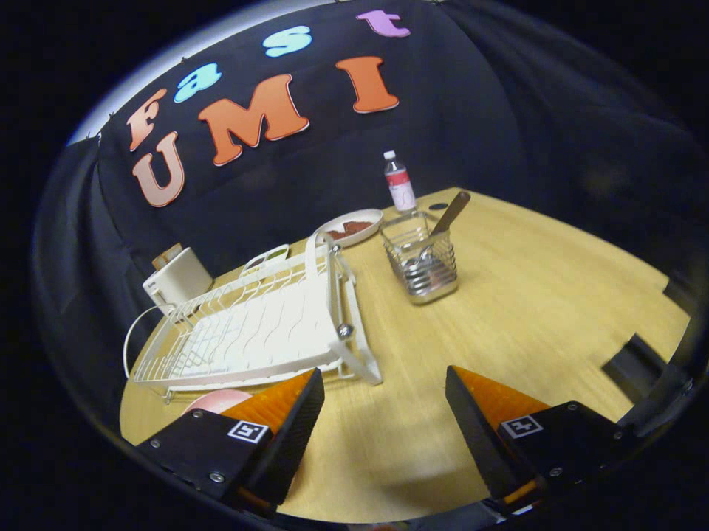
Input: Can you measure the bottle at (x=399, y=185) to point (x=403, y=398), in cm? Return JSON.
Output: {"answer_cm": 53.3}
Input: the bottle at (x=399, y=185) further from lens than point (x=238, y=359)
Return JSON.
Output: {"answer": true}
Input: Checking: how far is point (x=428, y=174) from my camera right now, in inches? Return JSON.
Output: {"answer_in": 28.9}
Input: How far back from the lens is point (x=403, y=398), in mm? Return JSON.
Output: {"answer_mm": 176}
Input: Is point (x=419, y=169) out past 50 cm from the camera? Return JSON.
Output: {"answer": true}
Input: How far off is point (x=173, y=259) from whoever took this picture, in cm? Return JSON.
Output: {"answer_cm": 53.4}
